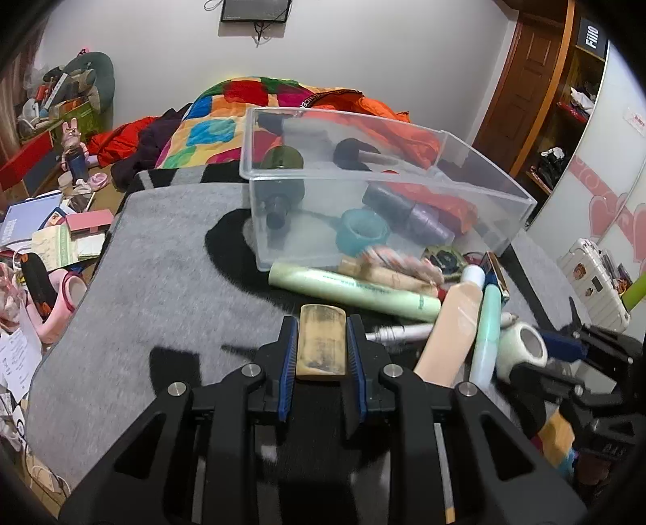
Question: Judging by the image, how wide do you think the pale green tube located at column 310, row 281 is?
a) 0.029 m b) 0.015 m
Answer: b

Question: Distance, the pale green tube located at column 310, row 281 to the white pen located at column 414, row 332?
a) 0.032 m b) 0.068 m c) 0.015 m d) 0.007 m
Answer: b

